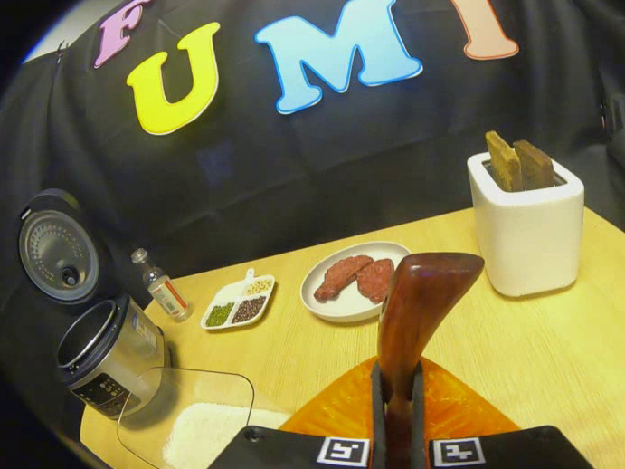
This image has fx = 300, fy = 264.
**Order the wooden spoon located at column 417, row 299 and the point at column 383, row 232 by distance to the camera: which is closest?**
The wooden spoon located at column 417, row 299

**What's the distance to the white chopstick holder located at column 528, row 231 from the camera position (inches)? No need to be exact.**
9in

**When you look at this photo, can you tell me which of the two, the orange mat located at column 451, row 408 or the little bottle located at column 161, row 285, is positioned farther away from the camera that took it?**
The little bottle

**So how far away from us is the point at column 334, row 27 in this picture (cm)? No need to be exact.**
52cm

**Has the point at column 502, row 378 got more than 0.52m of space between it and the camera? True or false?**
False

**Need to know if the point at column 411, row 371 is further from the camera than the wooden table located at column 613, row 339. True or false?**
False

